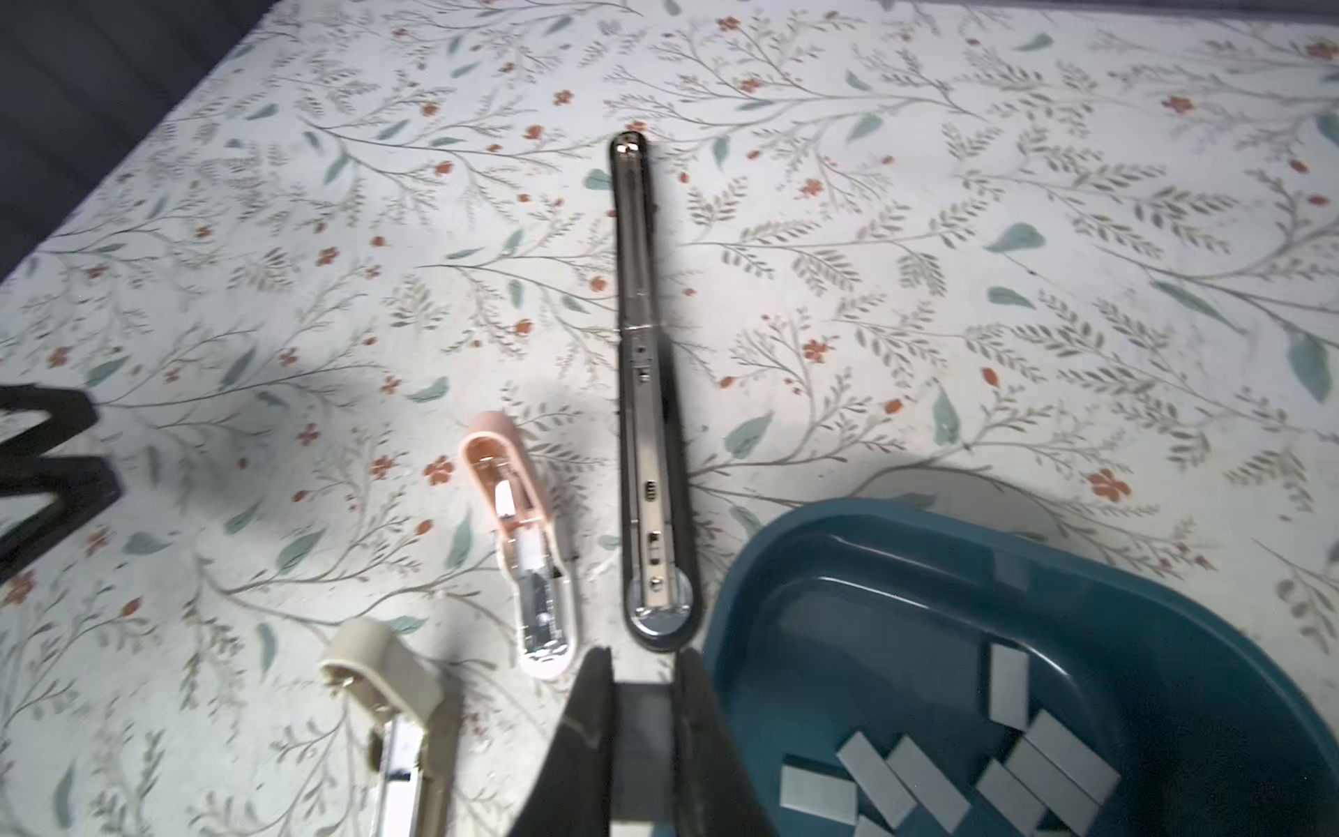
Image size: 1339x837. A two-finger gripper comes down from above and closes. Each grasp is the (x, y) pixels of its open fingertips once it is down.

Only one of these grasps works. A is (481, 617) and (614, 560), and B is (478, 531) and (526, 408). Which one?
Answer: B

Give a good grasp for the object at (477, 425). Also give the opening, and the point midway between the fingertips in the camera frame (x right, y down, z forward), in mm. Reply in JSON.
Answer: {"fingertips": [[466, 502], [561, 481]], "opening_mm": 43, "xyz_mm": [-58, 34, 206]}

